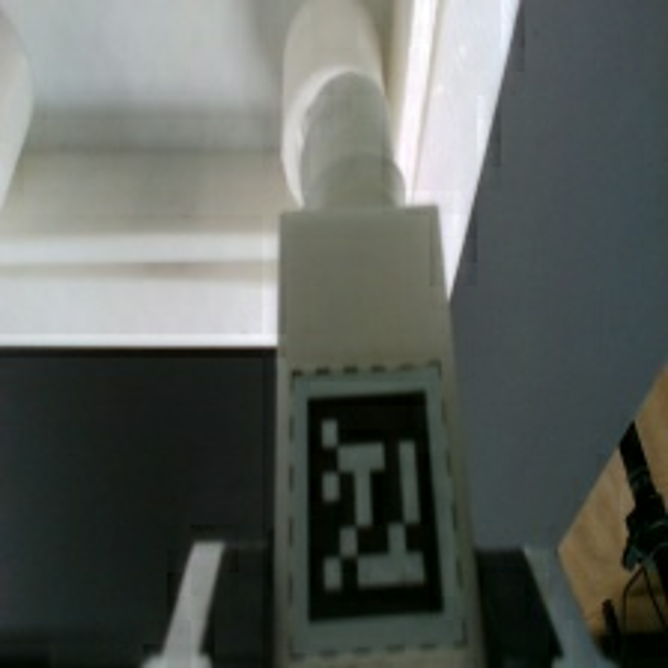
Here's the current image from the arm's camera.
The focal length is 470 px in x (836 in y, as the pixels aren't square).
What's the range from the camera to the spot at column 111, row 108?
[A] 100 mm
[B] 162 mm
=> B
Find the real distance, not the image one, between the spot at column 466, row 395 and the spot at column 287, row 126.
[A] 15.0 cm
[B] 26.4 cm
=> A
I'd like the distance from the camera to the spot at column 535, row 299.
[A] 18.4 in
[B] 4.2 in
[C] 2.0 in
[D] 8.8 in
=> D
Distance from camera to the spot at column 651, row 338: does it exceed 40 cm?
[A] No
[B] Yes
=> A
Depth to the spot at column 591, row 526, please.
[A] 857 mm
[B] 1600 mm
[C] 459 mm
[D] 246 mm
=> B
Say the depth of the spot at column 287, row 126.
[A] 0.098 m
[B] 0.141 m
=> B
